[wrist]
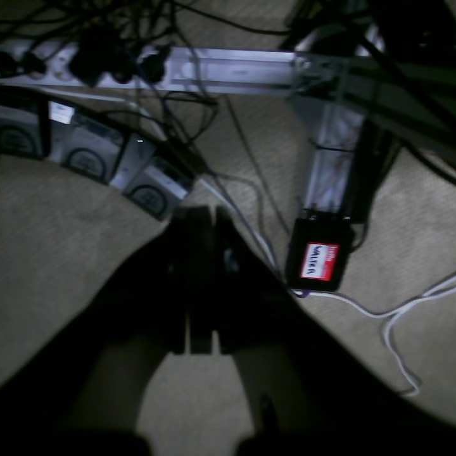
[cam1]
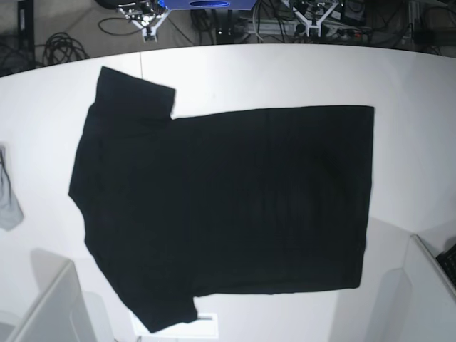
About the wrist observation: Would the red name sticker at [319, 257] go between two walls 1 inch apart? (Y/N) N
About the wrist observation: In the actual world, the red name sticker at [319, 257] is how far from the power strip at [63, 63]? roughly 19.5 inches
